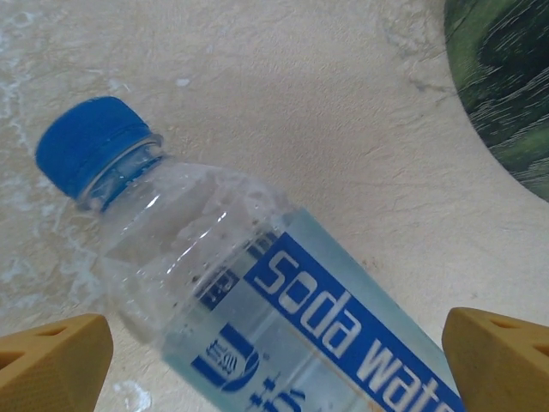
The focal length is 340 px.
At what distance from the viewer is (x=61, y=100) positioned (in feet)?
0.42

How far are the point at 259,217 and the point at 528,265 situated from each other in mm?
159

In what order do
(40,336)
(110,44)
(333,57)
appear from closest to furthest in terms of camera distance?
(40,336) < (110,44) < (333,57)

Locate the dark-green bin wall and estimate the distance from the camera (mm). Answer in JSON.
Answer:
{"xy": [506, 86], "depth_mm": 145}

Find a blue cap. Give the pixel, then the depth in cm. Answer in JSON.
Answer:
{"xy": [90, 142], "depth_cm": 9.2}

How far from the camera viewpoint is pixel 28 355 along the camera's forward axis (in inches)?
2.74

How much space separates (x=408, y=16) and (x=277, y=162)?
0.346 feet

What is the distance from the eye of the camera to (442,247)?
15.9 centimetres

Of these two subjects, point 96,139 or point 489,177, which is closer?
point 96,139

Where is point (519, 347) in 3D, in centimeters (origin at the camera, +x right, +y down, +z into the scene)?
(5.0, 2.9, 6.6)

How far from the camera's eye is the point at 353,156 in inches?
6.05

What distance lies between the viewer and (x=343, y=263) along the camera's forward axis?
0.09 metres

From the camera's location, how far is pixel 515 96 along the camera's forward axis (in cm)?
14.3

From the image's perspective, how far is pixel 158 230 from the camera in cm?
8.6

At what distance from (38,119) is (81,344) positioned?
0.09 meters

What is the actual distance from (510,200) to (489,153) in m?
0.03

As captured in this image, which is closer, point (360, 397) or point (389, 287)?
point (360, 397)

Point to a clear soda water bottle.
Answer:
(258, 283)

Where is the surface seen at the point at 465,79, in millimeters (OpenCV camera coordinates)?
(96, -61, 163)

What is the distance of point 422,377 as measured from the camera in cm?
8.8
